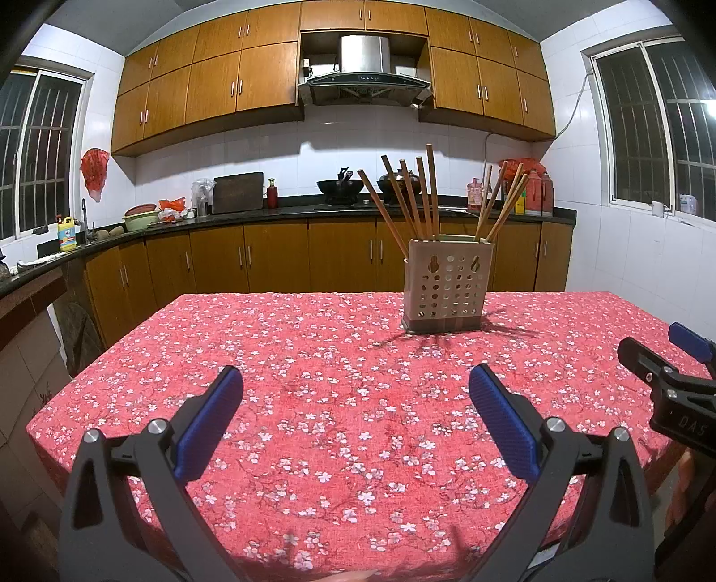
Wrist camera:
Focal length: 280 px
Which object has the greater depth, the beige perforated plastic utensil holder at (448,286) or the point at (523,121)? The point at (523,121).
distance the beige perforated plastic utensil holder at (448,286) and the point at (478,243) 7.9 centimetres.
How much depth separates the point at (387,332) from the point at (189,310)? 6.5 centimetres.
